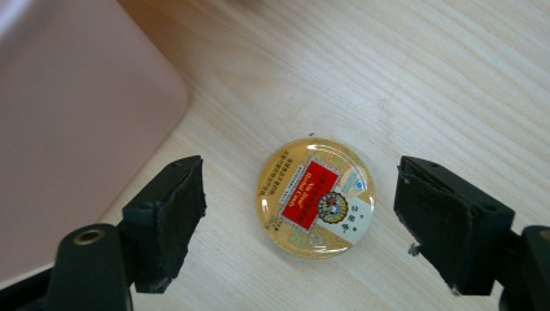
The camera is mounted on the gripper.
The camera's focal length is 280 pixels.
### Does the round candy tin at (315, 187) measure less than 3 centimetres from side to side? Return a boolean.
False

